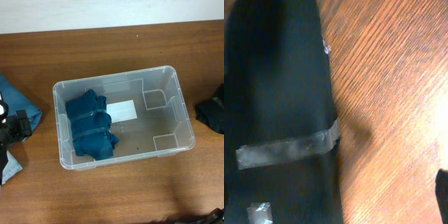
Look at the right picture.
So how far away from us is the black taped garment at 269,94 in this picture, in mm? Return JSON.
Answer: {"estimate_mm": 136}
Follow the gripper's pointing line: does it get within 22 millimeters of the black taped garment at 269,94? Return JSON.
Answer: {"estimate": false}
